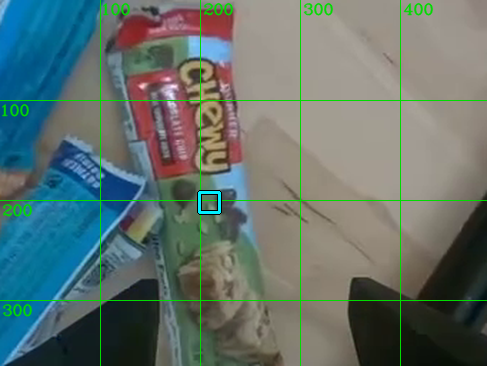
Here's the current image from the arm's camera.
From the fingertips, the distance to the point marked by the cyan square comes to 4.6 cm.
